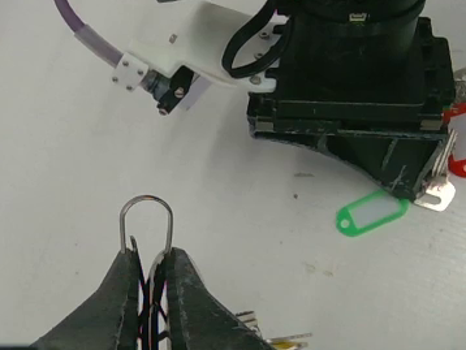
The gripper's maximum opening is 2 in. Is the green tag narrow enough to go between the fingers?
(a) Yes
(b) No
a
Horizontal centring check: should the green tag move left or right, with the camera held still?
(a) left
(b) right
a
